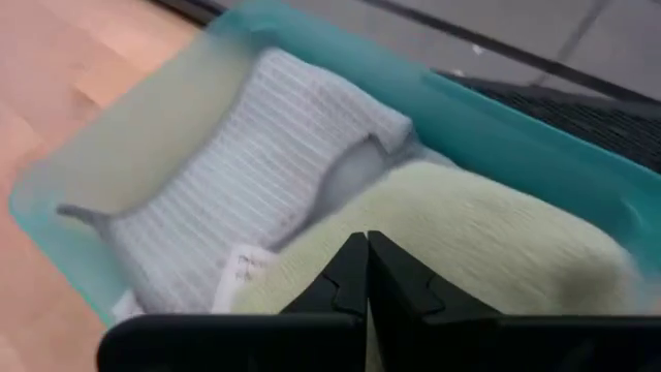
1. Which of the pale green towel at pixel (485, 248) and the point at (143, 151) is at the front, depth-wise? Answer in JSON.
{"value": "pale green towel at pixel (485, 248)"}
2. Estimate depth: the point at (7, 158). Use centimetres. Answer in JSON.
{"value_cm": 26.7}
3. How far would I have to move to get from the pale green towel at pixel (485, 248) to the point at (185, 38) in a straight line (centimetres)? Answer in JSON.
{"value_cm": 32.5}
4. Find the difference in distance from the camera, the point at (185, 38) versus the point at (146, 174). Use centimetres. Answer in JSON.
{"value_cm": 6.7}
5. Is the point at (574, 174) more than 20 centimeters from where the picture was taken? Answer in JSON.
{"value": false}
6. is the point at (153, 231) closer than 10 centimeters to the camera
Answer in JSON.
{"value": false}
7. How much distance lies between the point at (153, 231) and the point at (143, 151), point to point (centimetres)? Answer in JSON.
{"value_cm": 9.8}
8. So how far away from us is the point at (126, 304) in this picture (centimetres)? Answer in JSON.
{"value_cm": 15.5}
